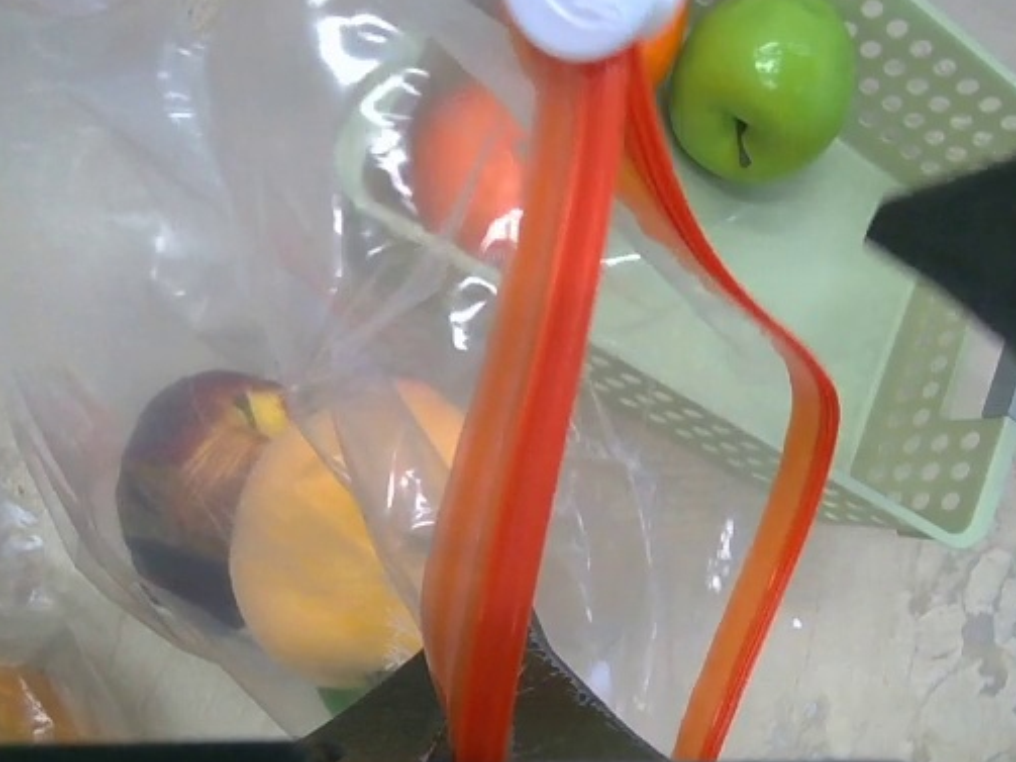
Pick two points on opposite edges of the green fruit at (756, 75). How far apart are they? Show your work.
Actual size ≈ 7.6 cm
Opposite edges: (702, 21), (828, 147)
Size in pixels = √((828 - 702)² + (147 - 21)²) = 178 px
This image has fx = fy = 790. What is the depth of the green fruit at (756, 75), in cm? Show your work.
Depth = focal length · actual size / size in pixels = 790 · 7.6 / 178 = 33.7 cm
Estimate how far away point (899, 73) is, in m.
0.36
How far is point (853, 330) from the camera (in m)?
0.41
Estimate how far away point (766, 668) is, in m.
0.38
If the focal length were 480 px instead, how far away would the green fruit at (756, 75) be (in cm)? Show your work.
Depth = focal length · actual size / size in pixels = 480 · 7.6 / 178 = 20.5 cm
